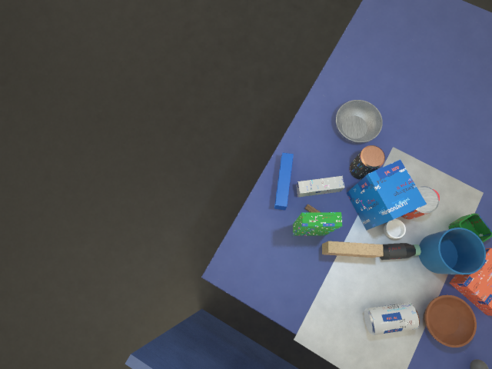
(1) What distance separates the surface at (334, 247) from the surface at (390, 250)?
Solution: 16.6 centimeters
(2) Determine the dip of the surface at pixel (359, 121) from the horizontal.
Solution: 1°
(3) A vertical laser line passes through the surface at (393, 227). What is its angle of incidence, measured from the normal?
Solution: 1°
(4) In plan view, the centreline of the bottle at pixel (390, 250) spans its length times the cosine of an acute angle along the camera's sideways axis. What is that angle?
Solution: 4°
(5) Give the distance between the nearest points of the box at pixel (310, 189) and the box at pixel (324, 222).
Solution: 8.1 centimeters
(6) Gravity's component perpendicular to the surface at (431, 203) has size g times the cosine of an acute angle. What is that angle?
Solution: 0°
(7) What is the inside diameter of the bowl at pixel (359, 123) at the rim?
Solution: 13.4 centimeters
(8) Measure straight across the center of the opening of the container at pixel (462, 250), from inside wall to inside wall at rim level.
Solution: 10.9 centimeters
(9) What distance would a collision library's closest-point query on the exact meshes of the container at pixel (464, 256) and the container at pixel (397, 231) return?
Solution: 5.6 centimeters
